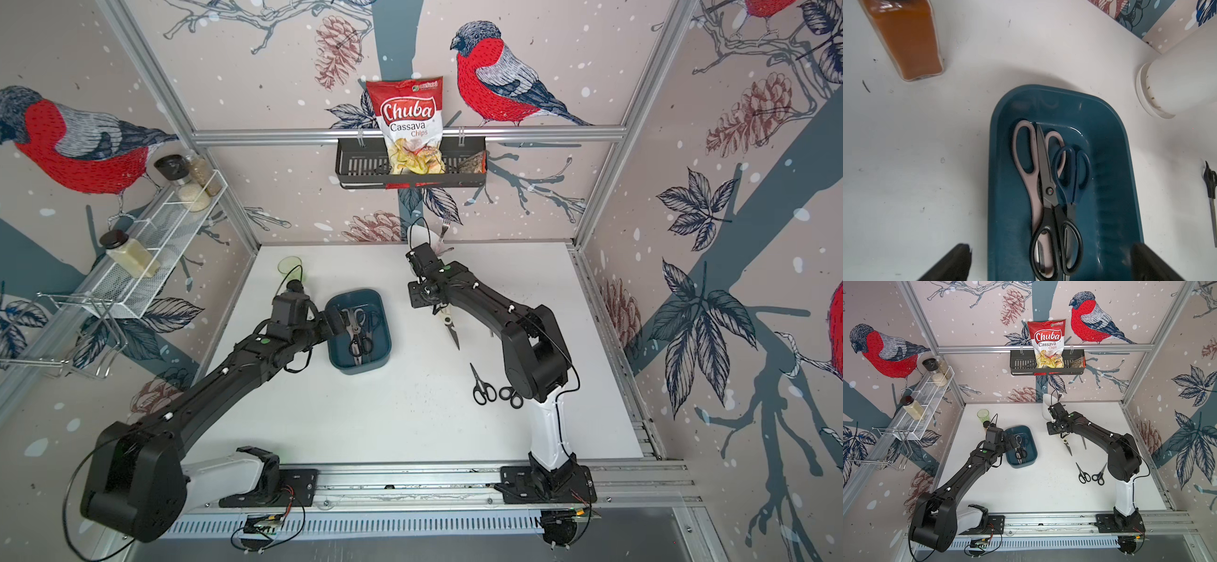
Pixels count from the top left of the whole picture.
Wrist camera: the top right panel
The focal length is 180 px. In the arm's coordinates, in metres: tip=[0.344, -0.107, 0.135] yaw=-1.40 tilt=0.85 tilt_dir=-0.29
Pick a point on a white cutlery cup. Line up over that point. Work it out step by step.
White cutlery cup: at (1198, 72)
Going straight down, the gripper lands at: (1004, 225)
Error right in the picture ≈ 0.253 m
Error up in the picture ≈ 0.196 m
Picture right, in the arm's axes = (cos(yaw), sin(yaw)) = (cos(-1.40), sin(-1.40)) = (0.170, -0.985)
Picture up, in the arm's axes = (-sin(yaw), cos(yaw)) = (0.985, 0.170)
Move = error right × picture right + error up × picture up = 0.253 × (0.170, -0.985) + 0.196 × (0.985, 0.170) = (0.236, -0.216) m
New position = tip + move = (0.344, -0.107) + (0.236, -0.216) = (0.580, -0.323) m
Length of the move = √(0.236² + (-0.216)²) = 0.320 m
Lined up before the move (within 0.02 m)? 0.320 ≥ 0.02, so no
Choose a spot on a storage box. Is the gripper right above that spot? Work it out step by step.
Storage box: at (1110, 159)
Going straight down, the gripper lands at: (1004, 225)
Error right in the picture ≈ 0.128 m
Error up in the picture ≈ 0.073 m
Picture right, in the arm's axes = (cos(yaw), sin(yaw)) = (cos(-1.40), sin(-1.40)) = (0.170, -0.985)
Picture up, in the arm's axes = (-sin(yaw), cos(yaw)) = (0.985, 0.170)
Move = error right × picture right + error up × picture up = 0.128 × (0.170, -0.985) + 0.073 × (0.985, 0.170) = (0.094, -0.114) m
New position = tip + move = (0.344, -0.107) + (0.094, -0.114) = (0.438, -0.221) m
Length of the move = √(0.094² + (-0.114)²) = 0.148 m
Lined up (within 0.02 m)? 0.148 ≥ 0.02, so no
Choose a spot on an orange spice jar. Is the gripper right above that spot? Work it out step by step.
Orange spice jar: at (908, 41)
Going straight down, the gripper lands at: (1004, 225)
Error right in the picture ≈ -0.100 m
Error up in the picture ≈ 0.144 m
Picture right, in the arm's axes = (cos(yaw), sin(yaw)) = (cos(-1.40), sin(-1.40)) = (0.170, -0.985)
Picture up, in the arm's axes = (-sin(yaw), cos(yaw)) = (0.985, 0.170)
Move = error right × picture right + error up × picture up = -0.100 × (0.170, -0.985) + 0.144 × (0.985, 0.170) = (0.125, 0.123) m
New position = tip + move = (0.344, -0.107) + (0.125, 0.123) = (0.469, 0.016) m
Length of the move = √(0.125² + 0.123²) = 0.175 m
Lined up (within 0.02 m)? 0.175 ≥ 0.02, so no
